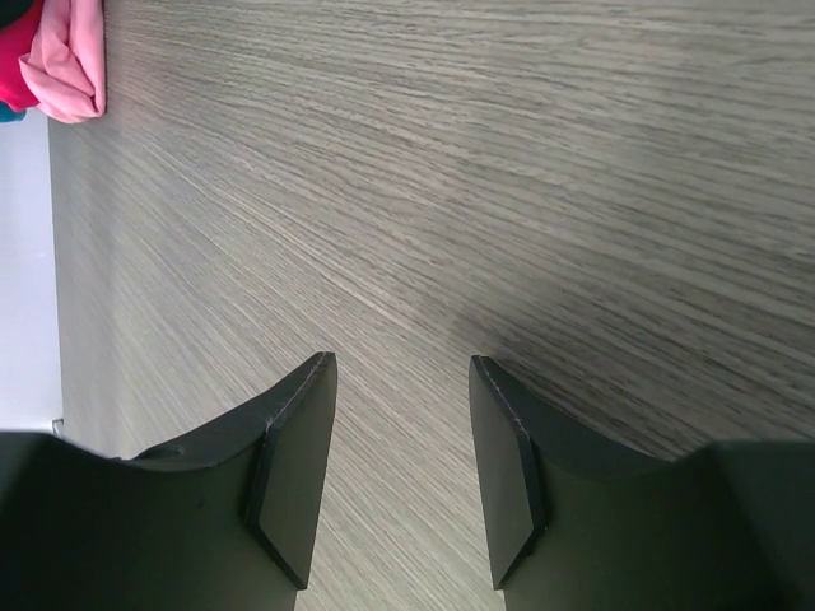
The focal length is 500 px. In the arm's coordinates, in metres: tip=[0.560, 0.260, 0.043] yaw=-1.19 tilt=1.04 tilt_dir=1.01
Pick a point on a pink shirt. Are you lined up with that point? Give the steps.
Pink shirt: at (70, 64)
Going straight down, the gripper lands at: (444, 355)
Error right in the image: about -0.349 m
Error up in the image: about 0.171 m
Image right, in the arm's axes = (cos(yaw), sin(yaw)) = (cos(-1.19), sin(-1.19)) = (0.372, -0.928)
Image up, in the arm's axes = (-sin(yaw), cos(yaw)) = (0.928, 0.372)
Move = error right * image right + error up * image up = -0.349 * (0.372, -0.928) + 0.171 * (0.928, 0.372) = (0.029, 0.387) m
Goal = tip + move = (0.560, 0.260) + (0.029, 0.387) = (0.589, 0.647) m
Length of the move = sqrt(0.029^2 + 0.387^2) = 0.388 m
Lined up (within 0.02 m)? 0.388 >= 0.02, so no
